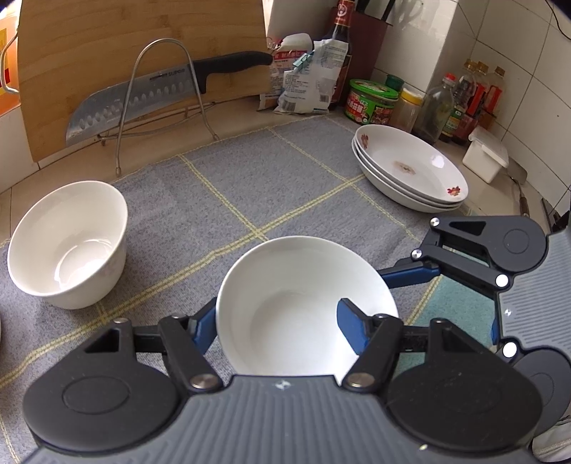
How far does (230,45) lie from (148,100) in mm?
144

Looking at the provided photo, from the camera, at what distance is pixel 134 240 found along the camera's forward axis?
0.694 feet

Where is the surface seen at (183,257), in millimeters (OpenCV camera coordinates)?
(-83, 14, 212)

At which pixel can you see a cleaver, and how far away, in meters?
(142,100), 0.243 meters

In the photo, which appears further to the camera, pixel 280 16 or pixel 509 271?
pixel 280 16

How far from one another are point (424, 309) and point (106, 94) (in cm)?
39.4

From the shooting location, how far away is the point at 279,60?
0.405m

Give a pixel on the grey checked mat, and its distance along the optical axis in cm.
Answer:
[249, 185], 28.8 cm

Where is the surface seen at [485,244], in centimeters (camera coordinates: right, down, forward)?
(11.9, 0.3, 12.3)

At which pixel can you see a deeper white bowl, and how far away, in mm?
[68,242], 178 mm

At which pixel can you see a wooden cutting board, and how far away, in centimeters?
(107, 46), 18.7 centimeters

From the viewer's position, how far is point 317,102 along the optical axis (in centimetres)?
43.3

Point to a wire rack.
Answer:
(160, 93)

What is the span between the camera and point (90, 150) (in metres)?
0.293

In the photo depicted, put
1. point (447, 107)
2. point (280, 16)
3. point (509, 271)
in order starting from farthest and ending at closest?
point (447, 107)
point (280, 16)
point (509, 271)

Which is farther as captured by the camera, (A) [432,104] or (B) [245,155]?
(A) [432,104]

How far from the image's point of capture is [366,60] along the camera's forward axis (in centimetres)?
45.8

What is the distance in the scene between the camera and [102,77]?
0.200 metres

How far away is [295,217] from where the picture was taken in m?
0.265

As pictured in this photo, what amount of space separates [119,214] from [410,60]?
0.617 metres

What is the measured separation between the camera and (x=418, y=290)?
0.233m

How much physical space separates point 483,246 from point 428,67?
51.7cm
